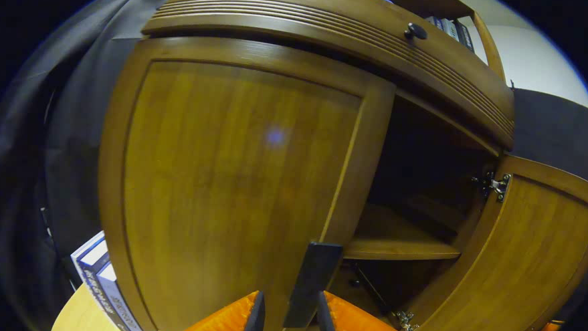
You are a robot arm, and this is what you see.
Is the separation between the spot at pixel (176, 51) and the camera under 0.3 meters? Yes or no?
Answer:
Yes
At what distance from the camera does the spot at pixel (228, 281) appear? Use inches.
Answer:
Somewhere near 7.8 inches.
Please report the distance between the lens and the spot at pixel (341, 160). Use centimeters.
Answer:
It's about 19.4 centimeters away.
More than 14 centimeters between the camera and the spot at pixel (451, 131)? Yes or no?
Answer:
Yes
